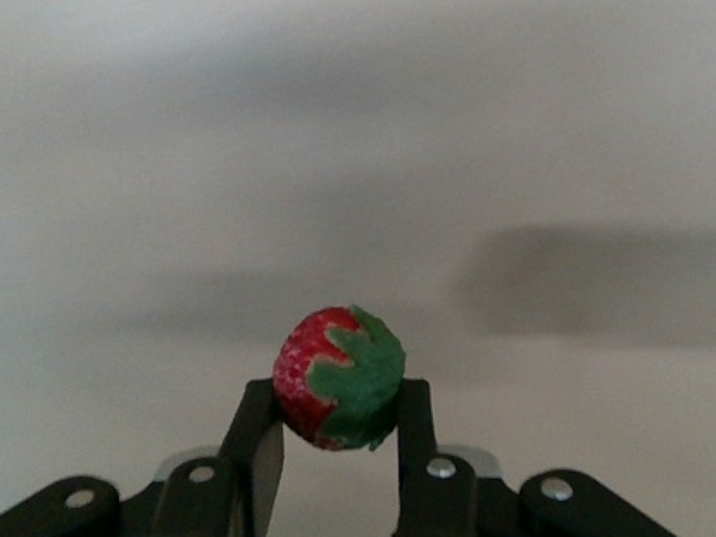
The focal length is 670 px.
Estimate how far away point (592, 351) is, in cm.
20.2
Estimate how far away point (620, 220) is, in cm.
18.8
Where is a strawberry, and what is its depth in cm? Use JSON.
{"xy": [339, 380], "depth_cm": 13.8}
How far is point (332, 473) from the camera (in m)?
0.249
